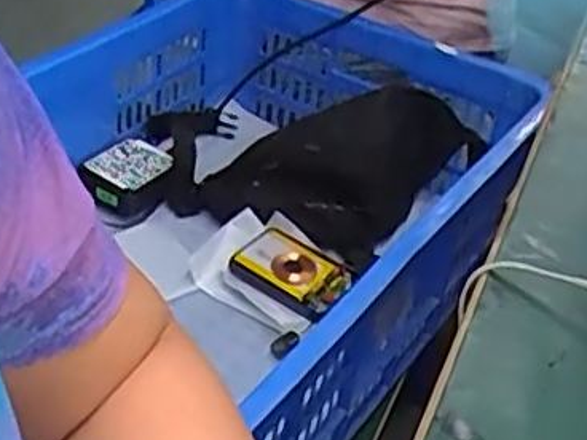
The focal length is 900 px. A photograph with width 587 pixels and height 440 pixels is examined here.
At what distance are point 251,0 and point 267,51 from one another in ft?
0.197

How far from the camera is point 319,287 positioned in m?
0.813

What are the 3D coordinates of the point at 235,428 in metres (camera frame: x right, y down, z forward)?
(-0.024, 0.087, 0.380)

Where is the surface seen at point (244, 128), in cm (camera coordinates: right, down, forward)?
(-5.6, -10.6, 103.8)

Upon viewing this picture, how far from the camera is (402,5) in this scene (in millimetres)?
1154

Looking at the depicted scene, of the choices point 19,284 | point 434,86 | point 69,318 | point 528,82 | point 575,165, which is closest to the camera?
point 19,284

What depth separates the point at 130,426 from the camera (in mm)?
372

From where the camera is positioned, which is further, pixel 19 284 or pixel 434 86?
pixel 434 86

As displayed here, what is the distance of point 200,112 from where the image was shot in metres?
1.037

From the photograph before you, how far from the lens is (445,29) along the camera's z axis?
115.8cm

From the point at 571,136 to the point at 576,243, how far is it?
14.2cm

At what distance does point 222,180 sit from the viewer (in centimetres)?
92.7

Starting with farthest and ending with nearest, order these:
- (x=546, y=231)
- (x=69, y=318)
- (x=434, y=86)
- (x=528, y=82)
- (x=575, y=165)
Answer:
(x=434, y=86), (x=528, y=82), (x=575, y=165), (x=546, y=231), (x=69, y=318)

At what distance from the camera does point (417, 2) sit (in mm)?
1147

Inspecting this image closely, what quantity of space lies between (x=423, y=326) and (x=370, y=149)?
0.718 ft

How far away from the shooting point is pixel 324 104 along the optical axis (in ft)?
3.306

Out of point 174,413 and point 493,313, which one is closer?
point 174,413

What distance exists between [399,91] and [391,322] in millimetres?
286

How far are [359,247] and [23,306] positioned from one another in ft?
1.816

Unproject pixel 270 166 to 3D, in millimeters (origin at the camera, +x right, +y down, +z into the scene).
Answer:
(-25, -57, 962)

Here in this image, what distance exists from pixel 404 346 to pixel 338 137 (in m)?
0.278

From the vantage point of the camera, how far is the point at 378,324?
0.690 metres
